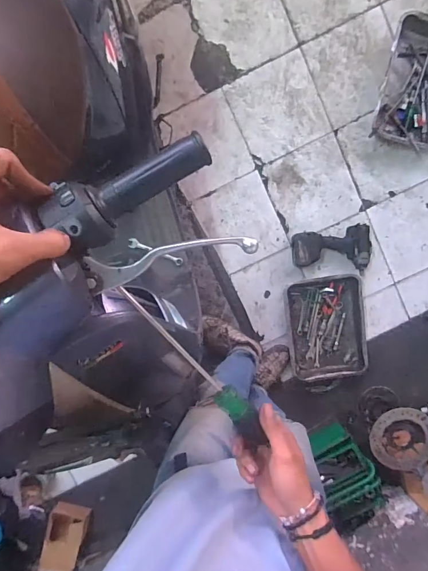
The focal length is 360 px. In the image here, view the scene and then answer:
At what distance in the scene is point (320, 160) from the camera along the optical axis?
132.8 centimetres

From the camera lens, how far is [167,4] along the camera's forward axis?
1347 millimetres

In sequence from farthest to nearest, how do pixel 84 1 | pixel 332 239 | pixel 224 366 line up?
pixel 332 239
pixel 224 366
pixel 84 1

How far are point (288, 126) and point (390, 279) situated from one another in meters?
0.674

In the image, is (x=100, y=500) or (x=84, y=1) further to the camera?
(x=100, y=500)

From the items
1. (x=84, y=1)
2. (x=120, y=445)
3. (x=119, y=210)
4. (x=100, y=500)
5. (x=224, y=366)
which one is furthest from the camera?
(x=100, y=500)

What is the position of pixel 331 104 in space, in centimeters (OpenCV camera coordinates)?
(42.4, -62.8, 131.6)

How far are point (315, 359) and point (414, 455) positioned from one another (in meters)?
0.472

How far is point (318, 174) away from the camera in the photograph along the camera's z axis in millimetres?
1333

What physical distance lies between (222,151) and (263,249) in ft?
1.255

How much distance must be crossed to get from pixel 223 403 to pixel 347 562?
0.237 metres

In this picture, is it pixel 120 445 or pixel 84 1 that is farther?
pixel 84 1

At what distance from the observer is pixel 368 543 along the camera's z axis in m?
1.147

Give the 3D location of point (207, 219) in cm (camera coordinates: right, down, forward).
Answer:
(-1.7, -23.7, 138.9)

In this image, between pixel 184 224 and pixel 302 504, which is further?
pixel 184 224

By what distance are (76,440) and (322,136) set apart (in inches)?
49.10

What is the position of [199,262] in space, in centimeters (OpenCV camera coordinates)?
(-4.7, -7.4, 135.9)

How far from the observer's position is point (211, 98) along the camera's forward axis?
4.441 ft

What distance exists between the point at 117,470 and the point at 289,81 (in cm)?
163.4

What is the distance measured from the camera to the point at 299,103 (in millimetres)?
1327

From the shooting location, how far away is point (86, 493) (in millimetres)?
1481

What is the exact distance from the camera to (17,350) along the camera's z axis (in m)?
0.360

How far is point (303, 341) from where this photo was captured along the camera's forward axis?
1.383 m
